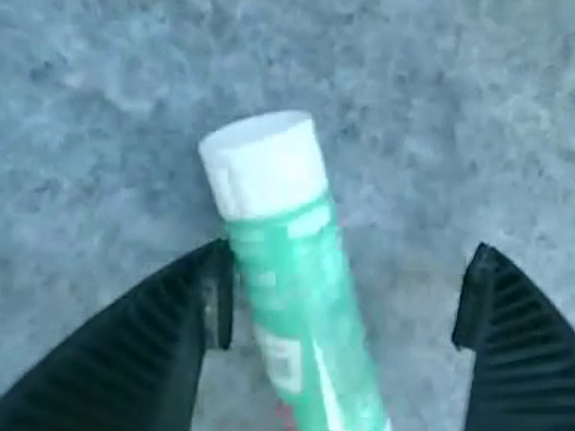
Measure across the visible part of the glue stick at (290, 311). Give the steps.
True size ≈ 1.8 cm
Opposite edges: (253, 322), (354, 295)
Size in the image = √((354 - 253)² + (322 - 295)²) = 105 px
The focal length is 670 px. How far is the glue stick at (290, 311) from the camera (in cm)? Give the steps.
Distance from the camera = focal length · true size / size in the image = 670 · 1.8 / 105 = 11.5 cm
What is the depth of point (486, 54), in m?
0.120
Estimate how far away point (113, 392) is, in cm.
8.9
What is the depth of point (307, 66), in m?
0.120
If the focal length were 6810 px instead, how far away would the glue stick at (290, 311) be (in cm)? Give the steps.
Distance from the camera = focal length · true size / size in the image = 6810 · 1.8 / 105 = 116.7 cm
